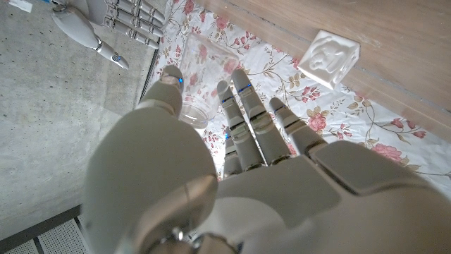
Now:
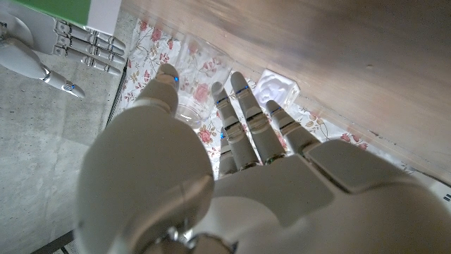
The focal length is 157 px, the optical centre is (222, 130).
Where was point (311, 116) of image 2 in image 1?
[355, 97]
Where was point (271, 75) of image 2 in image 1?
[328, 37]
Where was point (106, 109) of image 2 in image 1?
[140, 83]
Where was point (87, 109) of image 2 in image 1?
[124, 83]
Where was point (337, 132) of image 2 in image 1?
[386, 116]
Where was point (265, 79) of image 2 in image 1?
[319, 42]
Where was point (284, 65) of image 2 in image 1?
[355, 17]
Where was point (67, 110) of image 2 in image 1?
[108, 83]
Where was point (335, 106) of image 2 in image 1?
[406, 74]
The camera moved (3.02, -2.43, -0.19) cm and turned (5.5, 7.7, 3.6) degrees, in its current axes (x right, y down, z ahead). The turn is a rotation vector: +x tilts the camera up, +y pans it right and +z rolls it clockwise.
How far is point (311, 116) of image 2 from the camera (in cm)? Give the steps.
Same point in image 1: (355, 97)
Lens distortion: small
Corrected for the turn = (355, 97) rotated by (-5.5, -7.7, -3.6) degrees = (319, 108)
Disparity in x = 319 - 311 = 8 px, too small to triangulate
Estimated depth: about 54.8 cm
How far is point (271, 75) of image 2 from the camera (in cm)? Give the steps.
Same point in image 1: (328, 37)
Lens distortion: small, but non-square pixels can throw off triangulation
Estimated depth: about 24.4 cm
